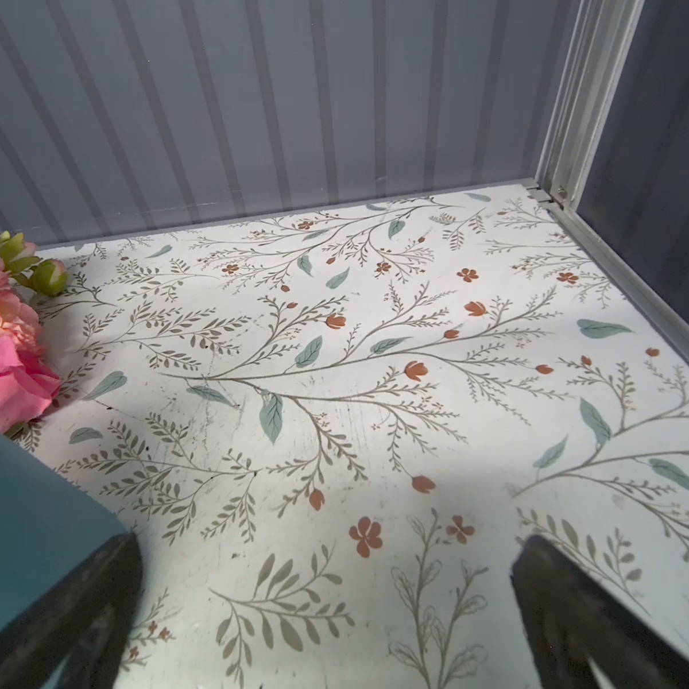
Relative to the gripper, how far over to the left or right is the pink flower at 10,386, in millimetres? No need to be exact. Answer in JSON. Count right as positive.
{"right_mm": -194}
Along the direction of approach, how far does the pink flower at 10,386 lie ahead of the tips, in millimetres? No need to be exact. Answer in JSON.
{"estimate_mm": 131}
